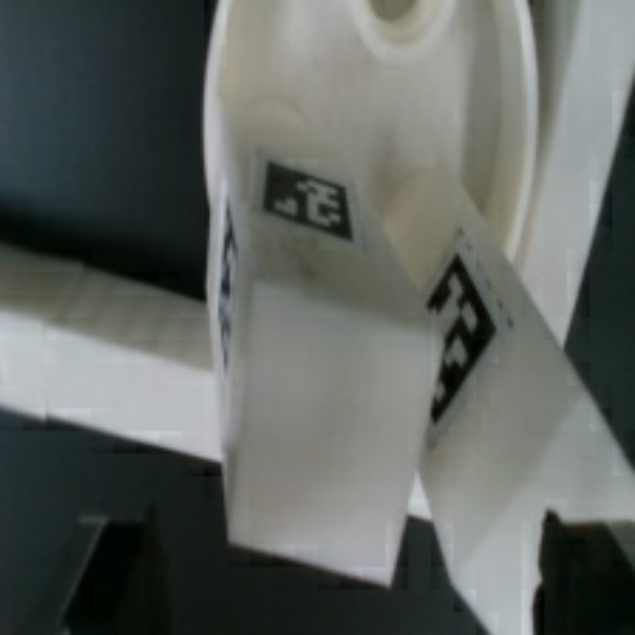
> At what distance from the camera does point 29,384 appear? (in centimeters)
14.9
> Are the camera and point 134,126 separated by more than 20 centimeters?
No
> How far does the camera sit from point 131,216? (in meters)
0.168
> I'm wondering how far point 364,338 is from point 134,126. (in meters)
0.116
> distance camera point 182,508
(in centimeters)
20.1
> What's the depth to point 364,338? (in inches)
3.2
